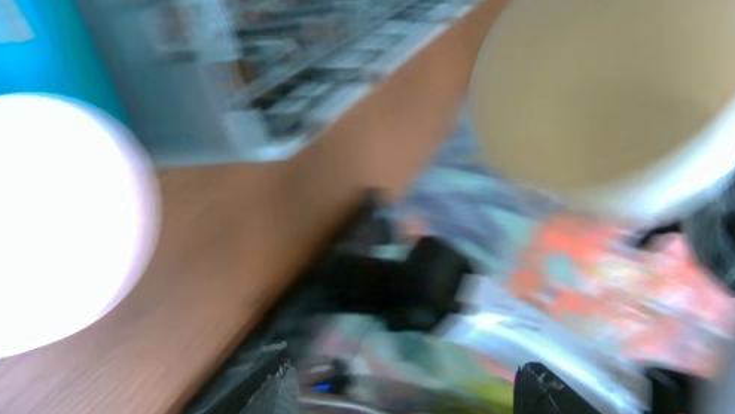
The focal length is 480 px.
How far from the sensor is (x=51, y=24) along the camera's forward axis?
28.4 centimetres

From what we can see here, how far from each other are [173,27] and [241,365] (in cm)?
28.1

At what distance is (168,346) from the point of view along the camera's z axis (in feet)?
1.221

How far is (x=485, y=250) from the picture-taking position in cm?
106.0

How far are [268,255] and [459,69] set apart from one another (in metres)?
0.576

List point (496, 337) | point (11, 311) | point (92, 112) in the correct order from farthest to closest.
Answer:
point (496, 337), point (92, 112), point (11, 311)

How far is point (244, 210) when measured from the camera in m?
0.432

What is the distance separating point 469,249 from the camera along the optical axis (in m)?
1.078

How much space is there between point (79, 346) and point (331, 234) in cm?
28.1

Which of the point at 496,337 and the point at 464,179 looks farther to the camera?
the point at 464,179

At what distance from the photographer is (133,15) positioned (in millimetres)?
276

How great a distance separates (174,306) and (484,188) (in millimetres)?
735

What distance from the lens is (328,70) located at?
440mm

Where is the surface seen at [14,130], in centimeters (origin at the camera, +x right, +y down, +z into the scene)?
(-16.6, -3.6, 24.1)

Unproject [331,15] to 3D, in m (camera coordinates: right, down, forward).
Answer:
(-0.035, -0.187, 0.478)

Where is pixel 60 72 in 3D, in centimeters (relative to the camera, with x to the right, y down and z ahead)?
(-17.4, -7.7, 29.0)

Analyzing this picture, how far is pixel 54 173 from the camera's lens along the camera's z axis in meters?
0.269

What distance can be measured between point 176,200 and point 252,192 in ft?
0.263

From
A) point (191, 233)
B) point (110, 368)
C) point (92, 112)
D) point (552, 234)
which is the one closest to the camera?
point (92, 112)

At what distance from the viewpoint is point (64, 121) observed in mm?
254

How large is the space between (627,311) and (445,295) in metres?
0.738

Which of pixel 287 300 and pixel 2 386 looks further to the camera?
pixel 287 300

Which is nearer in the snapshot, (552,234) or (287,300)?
(287,300)
